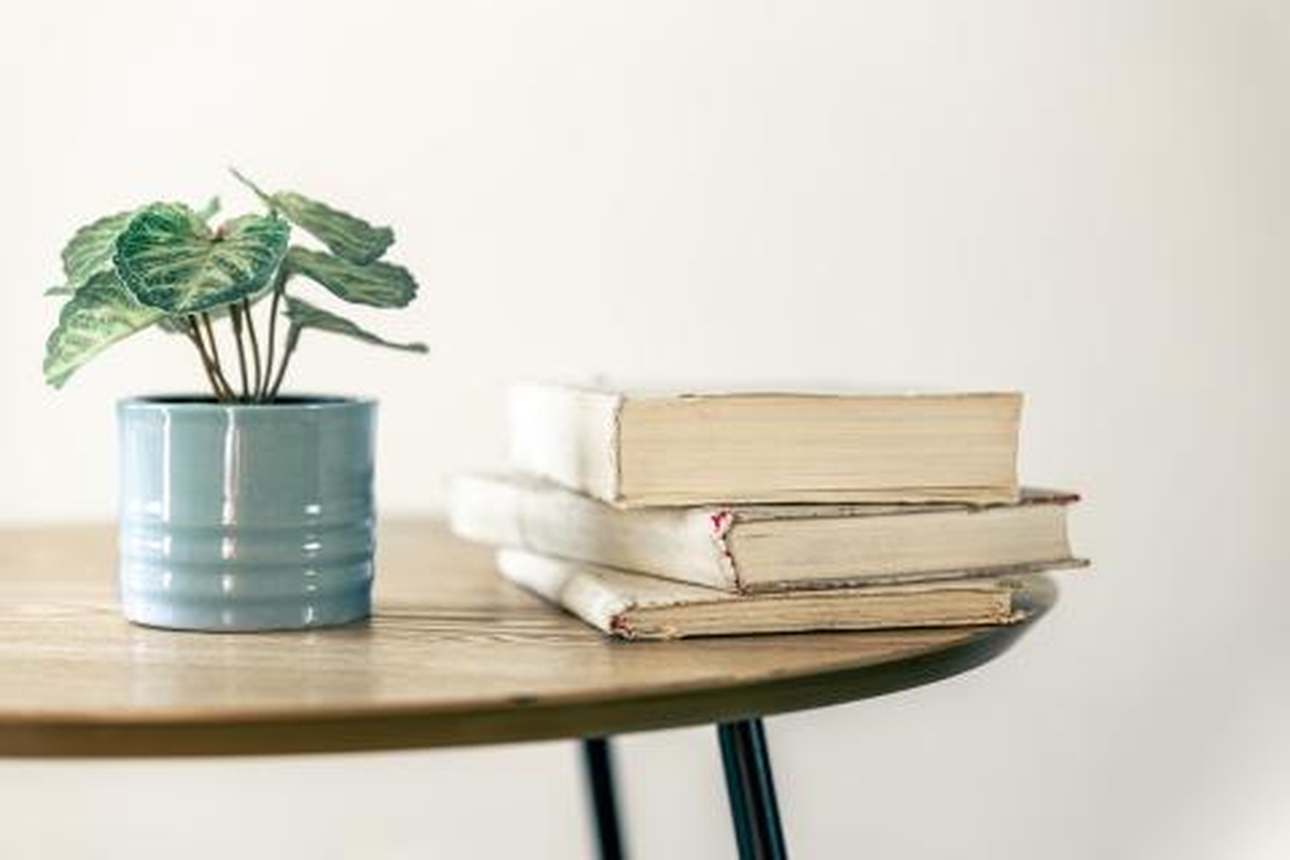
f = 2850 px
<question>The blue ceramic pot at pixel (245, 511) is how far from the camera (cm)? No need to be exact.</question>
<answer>I'd say 100 centimeters.</answer>
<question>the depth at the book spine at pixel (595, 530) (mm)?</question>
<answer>The depth is 1087 millimeters.</answer>
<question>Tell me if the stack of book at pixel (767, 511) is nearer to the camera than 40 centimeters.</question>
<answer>No</answer>
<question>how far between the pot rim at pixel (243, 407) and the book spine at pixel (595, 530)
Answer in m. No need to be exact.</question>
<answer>It comes to 0.16 meters.</answer>
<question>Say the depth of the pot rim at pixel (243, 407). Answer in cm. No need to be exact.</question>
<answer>Approximately 100 centimeters.</answer>
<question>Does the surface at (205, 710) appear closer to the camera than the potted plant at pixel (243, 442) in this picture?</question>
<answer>Yes</answer>
